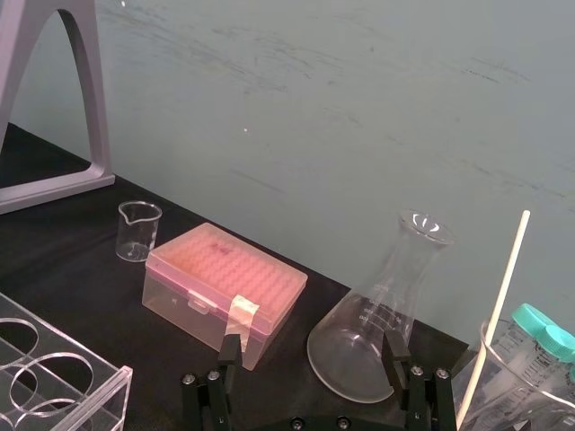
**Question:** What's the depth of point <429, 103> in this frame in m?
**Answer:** I'd say 0.568 meters.

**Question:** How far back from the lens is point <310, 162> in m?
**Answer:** The depth is 0.666 meters.

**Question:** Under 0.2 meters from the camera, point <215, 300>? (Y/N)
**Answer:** N

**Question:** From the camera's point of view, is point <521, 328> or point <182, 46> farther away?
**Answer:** point <182, 46>

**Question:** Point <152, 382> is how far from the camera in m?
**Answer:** Its depth is about 0.245 meters.

